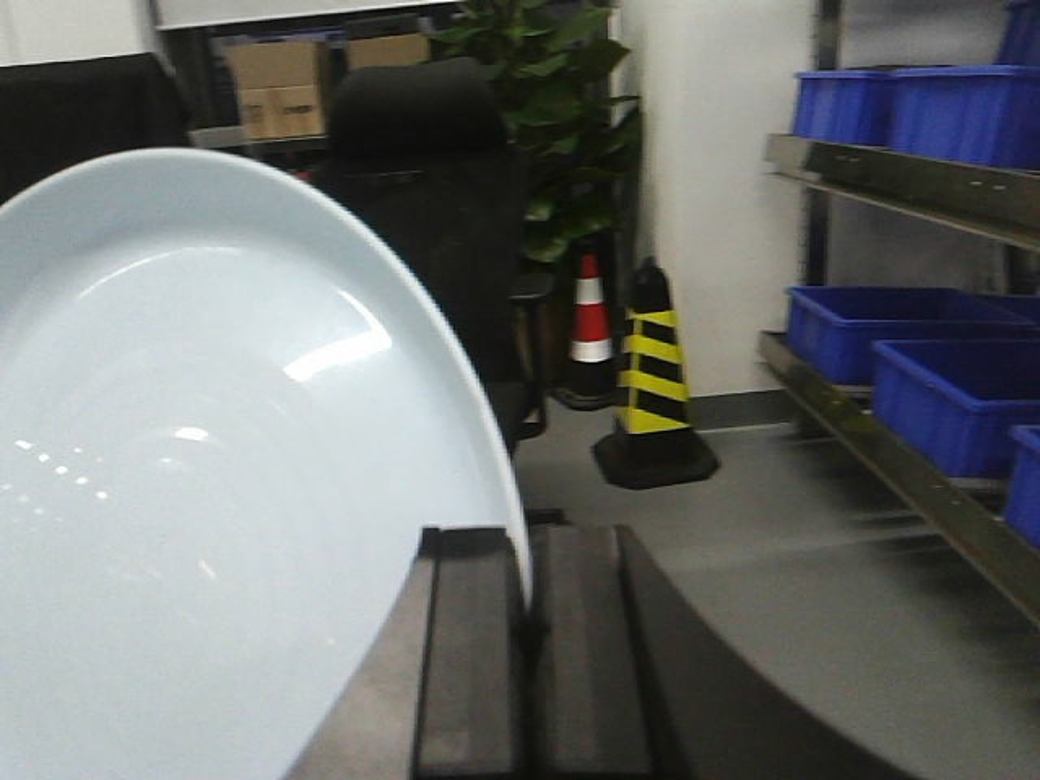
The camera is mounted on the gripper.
The real width of the cardboard box near 280,77 is roughly 0.29 m.
Between the blue plastic bin near 954,397 and the cardboard box near 280,77, the one closer to the camera is the blue plastic bin.
From where the picture was taken, the plate is about 0.17 m away.
